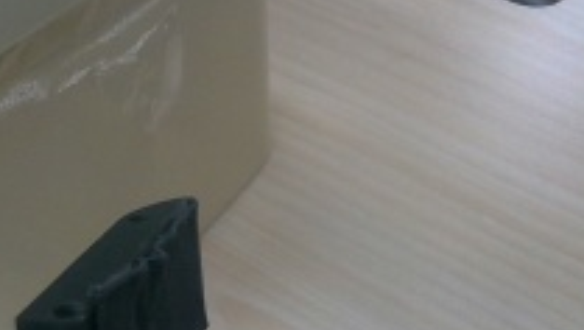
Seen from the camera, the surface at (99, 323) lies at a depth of 6.7 centimetres.
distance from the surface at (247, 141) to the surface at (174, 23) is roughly 8.4 centimetres
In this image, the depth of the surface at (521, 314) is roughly 22.8 centimetres.
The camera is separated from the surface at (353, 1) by 34.6 centimetres.
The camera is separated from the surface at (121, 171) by 18.9 centimetres.
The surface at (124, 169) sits 19.0 centimetres from the camera.
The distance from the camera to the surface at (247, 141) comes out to 25.0 centimetres.
